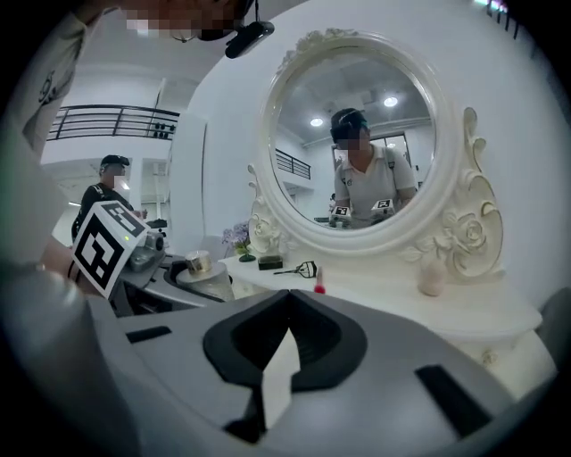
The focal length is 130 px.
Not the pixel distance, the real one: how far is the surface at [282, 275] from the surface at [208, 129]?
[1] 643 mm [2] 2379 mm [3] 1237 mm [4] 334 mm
[3]
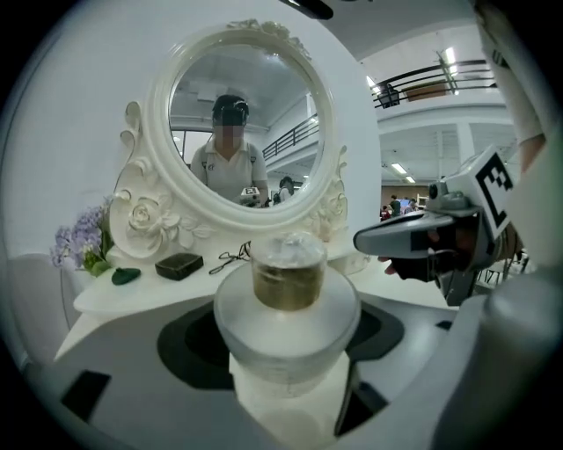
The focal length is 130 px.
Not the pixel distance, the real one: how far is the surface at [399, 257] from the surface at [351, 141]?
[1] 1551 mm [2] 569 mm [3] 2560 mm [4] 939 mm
[2]
